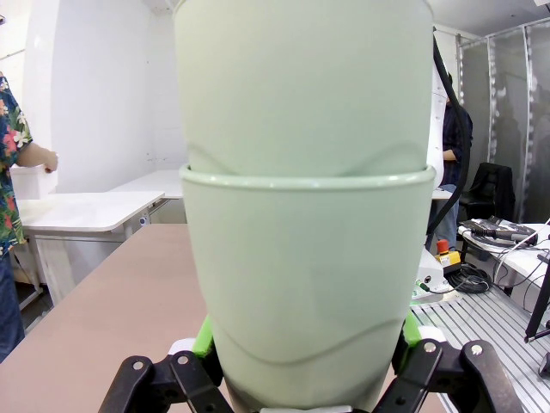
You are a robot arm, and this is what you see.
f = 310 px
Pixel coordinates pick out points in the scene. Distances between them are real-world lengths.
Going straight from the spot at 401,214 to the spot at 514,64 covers 147.3 inches.
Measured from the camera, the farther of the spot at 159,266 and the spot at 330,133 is the spot at 159,266.
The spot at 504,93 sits 102.3 inches from the camera.
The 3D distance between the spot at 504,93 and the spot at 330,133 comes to 148.8 inches.
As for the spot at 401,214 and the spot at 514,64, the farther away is the spot at 514,64.
